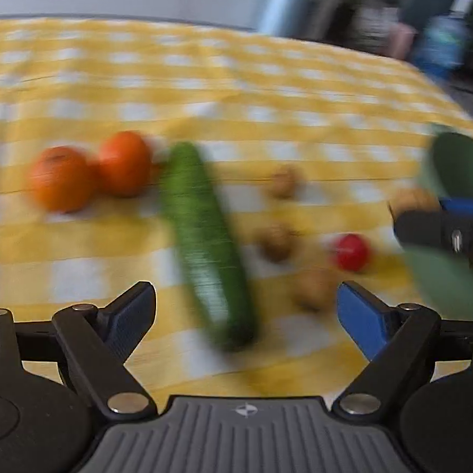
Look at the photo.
Input: Which half of a mirrored copy of this photo contains the part of the green bowl at (460, 167), left or right?
Output: Left.
Input: Which way would a fan aimed from the small brown fruit at (286, 181) at the cucumber at (207, 251) push the air, right or left as seen by the camera?
Output: Left.
Input: After turning this image a quarter turn clockwise, is the small brown fruit at (286, 181) above or below the cucumber at (207, 251)?
Output: Below.
Input: If a pan meant to centre the green bowl at (460, 167) went the right way but far too far, which edge of the view would the green bowl at (460, 167) drift toward, left or right?
Output: Left.
